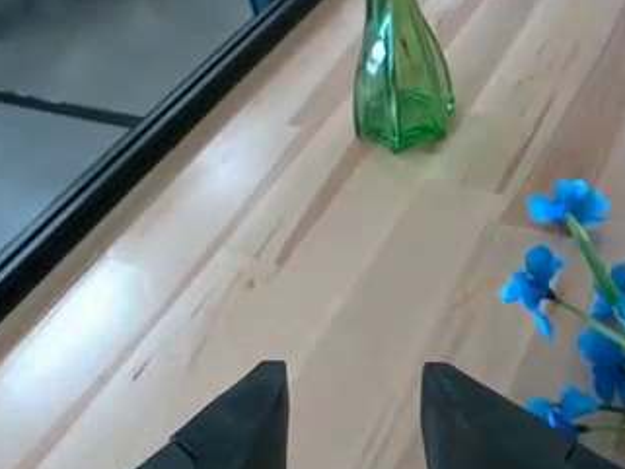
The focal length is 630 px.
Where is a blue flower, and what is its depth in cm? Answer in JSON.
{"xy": [579, 201], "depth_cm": 30.9}
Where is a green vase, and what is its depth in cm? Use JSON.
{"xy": [405, 98], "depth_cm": 38.0}
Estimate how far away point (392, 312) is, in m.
0.316
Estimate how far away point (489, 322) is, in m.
0.299
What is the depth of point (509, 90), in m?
0.415
